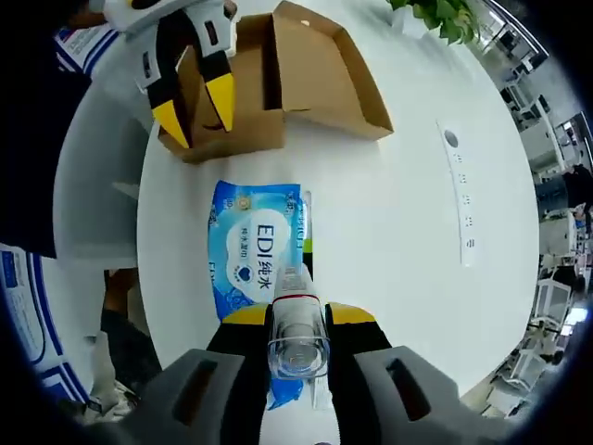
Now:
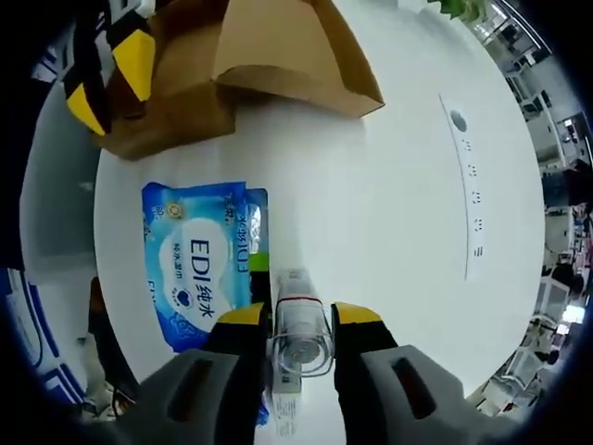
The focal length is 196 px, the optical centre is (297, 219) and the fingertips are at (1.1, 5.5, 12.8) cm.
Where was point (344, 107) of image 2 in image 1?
[364, 133]
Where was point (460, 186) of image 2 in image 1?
[452, 191]
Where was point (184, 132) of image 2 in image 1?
[248, 143]
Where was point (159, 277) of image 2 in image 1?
[223, 257]
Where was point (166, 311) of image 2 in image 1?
[223, 288]
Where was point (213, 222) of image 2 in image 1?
[277, 212]
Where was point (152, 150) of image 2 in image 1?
[215, 156]
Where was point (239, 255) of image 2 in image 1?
[298, 235]
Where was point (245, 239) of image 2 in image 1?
[302, 224]
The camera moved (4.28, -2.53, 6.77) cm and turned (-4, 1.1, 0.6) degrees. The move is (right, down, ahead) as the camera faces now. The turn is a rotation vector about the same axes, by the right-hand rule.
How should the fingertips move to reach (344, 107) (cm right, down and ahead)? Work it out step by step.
Same point in image 1: (364, 133)
Lens distortion: too large to triangulate
Depth ≈ 16.1 cm
Right of the camera ≈ 4.5 cm
Down from the camera ≈ -10.7 cm
Offset = (right, down, depth) − fingertips = (4.5, -10.7, 16.1) − (1.1, 5.5, 12.8) = (3.4, -16.2, 3.3) cm
Would closing now pinch that exact spot? no
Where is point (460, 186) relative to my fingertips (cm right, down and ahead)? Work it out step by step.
Same point in image 1: (452, 191)
Lens distortion: too large to triangulate
Depth ≈ 20.4 cm
Right of the camera ≈ 23.5 cm
Down from the camera ≈ -4.6 cm
Offset = (right, down, depth) − fingertips = (23.5, -4.6, 20.4) − (1.1, 5.5, 12.8) = (22.4, -10.1, 7.6) cm
Would closing now pinch that exact spot? no
